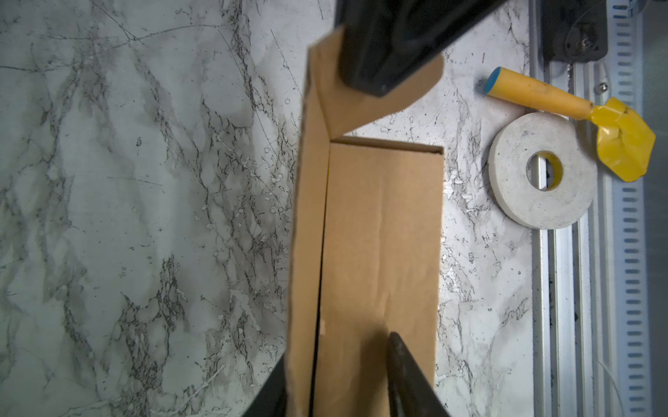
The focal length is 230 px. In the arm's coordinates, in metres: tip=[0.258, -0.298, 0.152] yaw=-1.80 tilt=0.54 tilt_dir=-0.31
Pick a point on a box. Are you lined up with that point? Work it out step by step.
Box: pixel (370, 184)
Where the gripper would land: (341, 349)
Offset right in the image ≈ 0.011 m
Offset up in the image ≈ 0.062 m
Image right, in the arm's axes = (cos(yaw), sin(yaw)) = (cos(-1.80), sin(-1.80)) = (-0.227, -0.974)
Image up, in the arm's axes = (-sin(yaw), cos(yaw)) = (0.974, -0.227)
Move = offset right × image right + offset up × image up = 0.011 × (-0.227, -0.974) + 0.062 × (0.974, -0.227) = (0.058, -0.025) m
Goal = tip + move = (0.258, -0.298) + (0.058, -0.025) = (0.316, -0.323) m
Distance to move = √(0.058² + (-0.025)²) = 0.063 m
Lined up (within 0.02 m)? 0.063 ≥ 0.02, so no
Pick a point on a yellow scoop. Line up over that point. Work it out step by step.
Yellow scoop: pixel (523, 91)
Where the gripper would land: (341, 349)
Offset right in the image ≈ 0.193 m
Offset up in the image ≈ 0.178 m
Image right, in the arm's axes = (cos(yaw), sin(yaw)) = (cos(-1.80), sin(-1.80)) = (-0.227, -0.974)
Image up, in the arm's axes = (-sin(yaw), cos(yaw)) = (0.974, -0.227)
Move = offset right × image right + offset up × image up = 0.193 × (-0.227, -0.974) + 0.178 × (0.974, -0.227) = (0.130, -0.228) m
Goal = tip + move = (0.258, -0.298) + (0.130, -0.228) = (0.388, -0.526) m
Distance to move = √(0.130² + (-0.228)²) = 0.262 m
Lined up already (within 0.02 m)? 0.262 ≥ 0.02, so no
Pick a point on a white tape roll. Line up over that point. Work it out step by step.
White tape roll: pixel (541, 133)
Where the gripper would land: (341, 349)
Offset right in the image ≈ 0.223 m
Offset up in the image ≈ 0.143 m
Image right, in the arm's axes = (cos(yaw), sin(yaw)) = (cos(-1.80), sin(-1.80)) = (-0.227, -0.974)
Image up, in the arm's axes = (-sin(yaw), cos(yaw)) = (0.974, -0.227)
Move = offset right × image right + offset up × image up = 0.223 × (-0.227, -0.974) + 0.143 × (0.974, -0.227) = (0.089, -0.250) m
Goal = tip + move = (0.258, -0.298) + (0.089, -0.250) = (0.347, -0.548) m
Distance to move = √(0.089² + (-0.250)²) = 0.265 m
Lined up already (within 0.02 m)? 0.265 ≥ 0.02, so no
